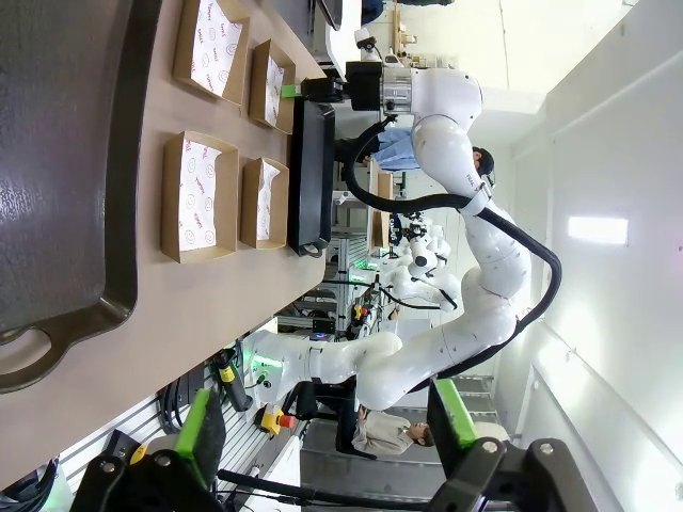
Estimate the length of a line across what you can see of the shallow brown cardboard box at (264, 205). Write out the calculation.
Actual size ≈ 15.4 cm
Endpoints: (263, 248), (266, 158)
Size in the image = sqrt((266 - 263)^2 + (248 - 158)^2) = 90 px
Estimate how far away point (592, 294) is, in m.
2.651
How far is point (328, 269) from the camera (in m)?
2.617
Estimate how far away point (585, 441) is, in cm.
236.9
